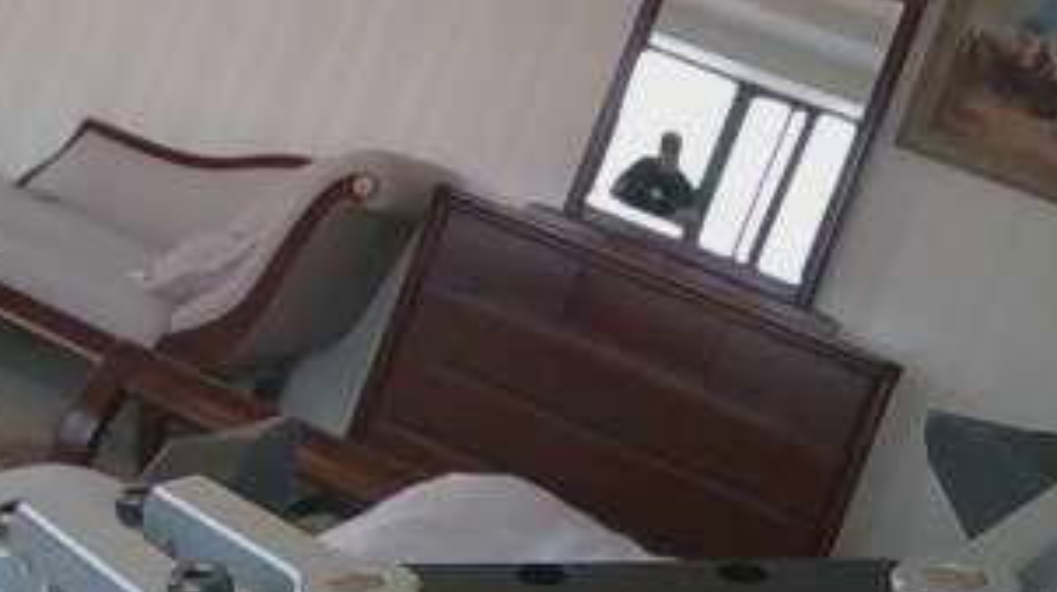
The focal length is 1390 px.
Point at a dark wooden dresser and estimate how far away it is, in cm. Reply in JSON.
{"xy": [680, 404], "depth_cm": 316.6}
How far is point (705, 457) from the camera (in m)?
3.144
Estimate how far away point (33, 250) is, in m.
3.258
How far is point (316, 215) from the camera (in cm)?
309.8
